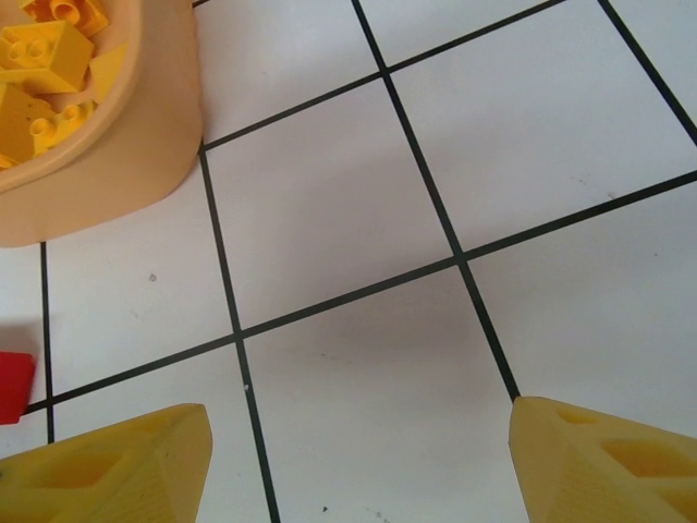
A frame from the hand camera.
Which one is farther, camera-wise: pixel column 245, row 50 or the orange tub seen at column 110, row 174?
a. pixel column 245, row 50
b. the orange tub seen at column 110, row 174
a.

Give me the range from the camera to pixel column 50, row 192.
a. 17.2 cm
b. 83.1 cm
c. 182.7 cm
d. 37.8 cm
a.

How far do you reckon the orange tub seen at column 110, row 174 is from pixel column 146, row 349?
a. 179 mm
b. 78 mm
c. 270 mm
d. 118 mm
b.

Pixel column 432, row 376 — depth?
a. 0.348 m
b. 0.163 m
b.

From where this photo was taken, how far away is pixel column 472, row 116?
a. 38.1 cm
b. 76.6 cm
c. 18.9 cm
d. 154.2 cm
c.

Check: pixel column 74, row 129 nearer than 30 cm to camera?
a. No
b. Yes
b.

